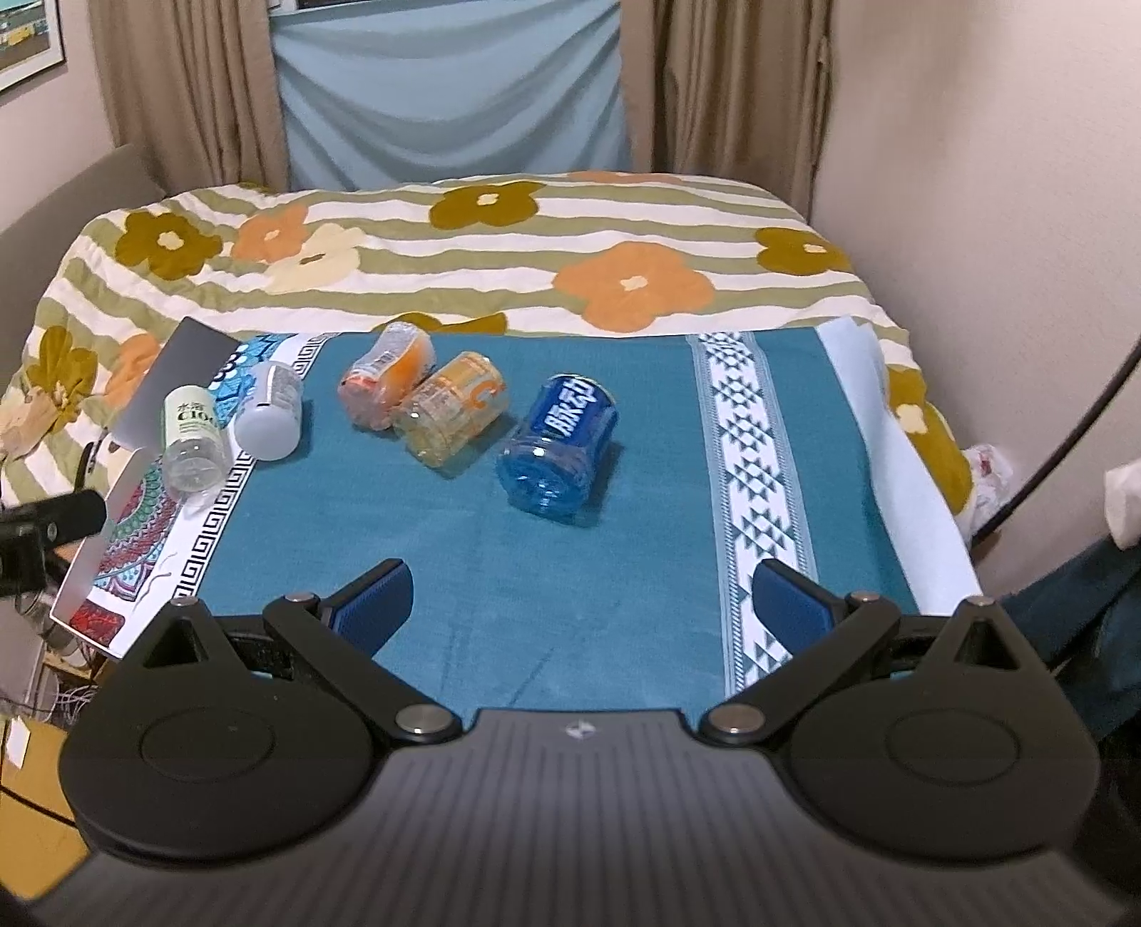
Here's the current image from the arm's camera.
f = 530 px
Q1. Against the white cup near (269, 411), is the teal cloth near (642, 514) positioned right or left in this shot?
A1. right

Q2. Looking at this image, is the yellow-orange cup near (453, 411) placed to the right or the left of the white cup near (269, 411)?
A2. right

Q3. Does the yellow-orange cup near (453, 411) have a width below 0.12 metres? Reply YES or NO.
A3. YES

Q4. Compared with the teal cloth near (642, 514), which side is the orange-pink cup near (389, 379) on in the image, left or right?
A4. left

